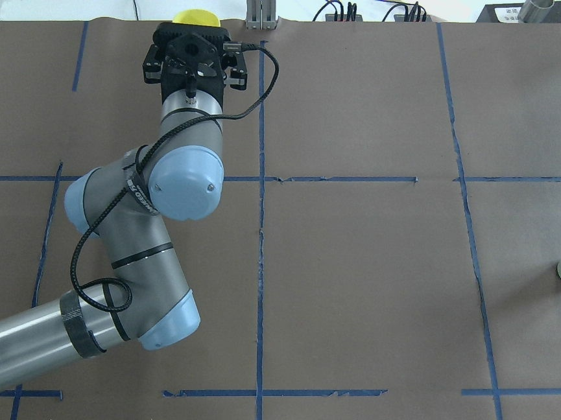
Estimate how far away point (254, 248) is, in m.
0.846
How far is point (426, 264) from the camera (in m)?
0.838
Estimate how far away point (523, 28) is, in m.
1.034
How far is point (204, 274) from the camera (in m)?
0.827
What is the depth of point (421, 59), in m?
1.003
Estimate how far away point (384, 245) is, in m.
0.853
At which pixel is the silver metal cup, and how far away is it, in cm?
(528, 13), 107.9 cm
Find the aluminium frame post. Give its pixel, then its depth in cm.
(261, 15), 99.3 cm
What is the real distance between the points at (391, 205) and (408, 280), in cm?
15.2
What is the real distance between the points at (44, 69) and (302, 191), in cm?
62.5
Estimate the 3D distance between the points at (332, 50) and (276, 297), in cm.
57.8
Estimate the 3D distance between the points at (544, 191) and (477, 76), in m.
0.291
